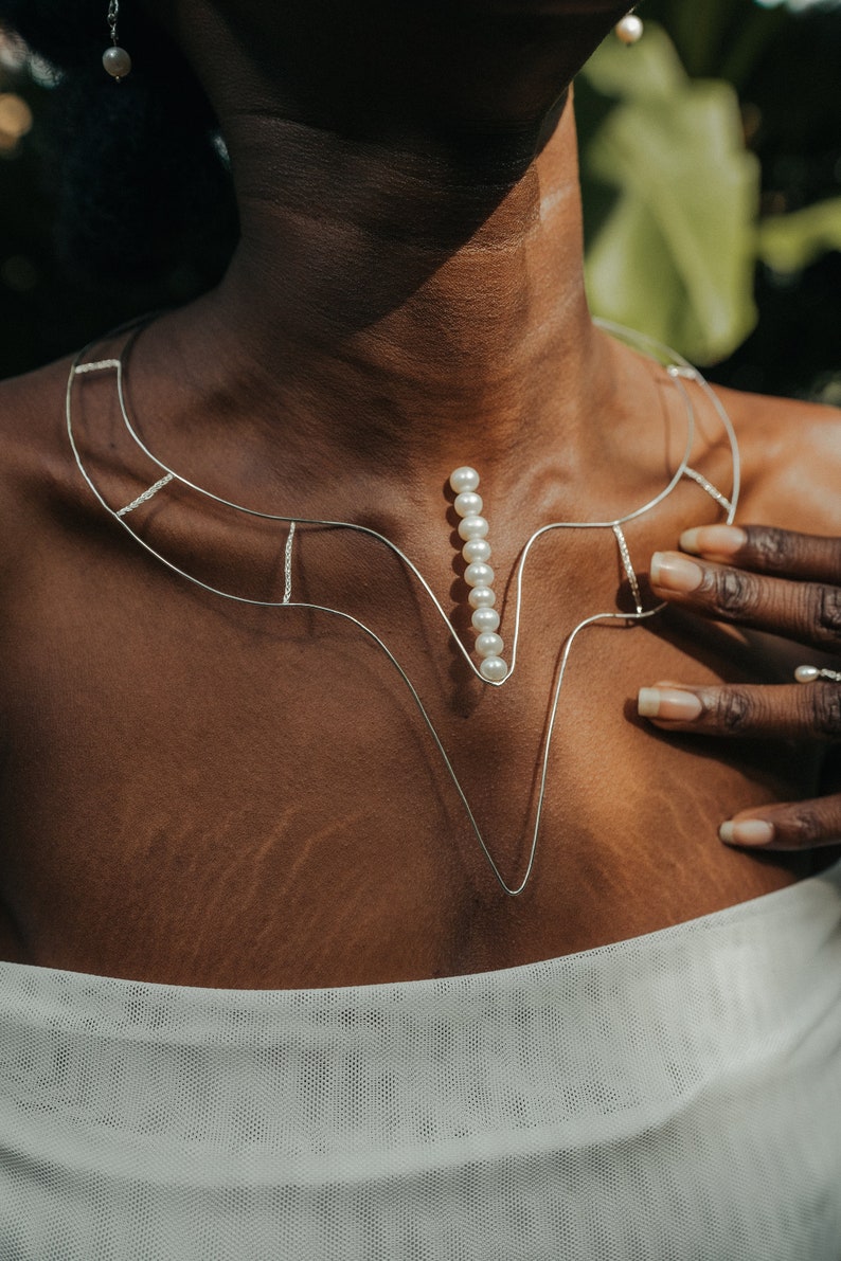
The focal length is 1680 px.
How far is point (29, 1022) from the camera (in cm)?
48.4
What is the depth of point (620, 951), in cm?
49.9
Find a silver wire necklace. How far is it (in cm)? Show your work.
Location: (475, 556)
Edge pixels: (96, 496), (732, 521)
Span in the image = sqrt((732 - 96)^2 + (521 - 496)^2) = 636 px
Physical span ≈ 19.5 cm
Depth = focal length * physical span / span in the image = 1680 * 19.5 / 636 = 51.5 cm
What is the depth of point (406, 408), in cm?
50.7
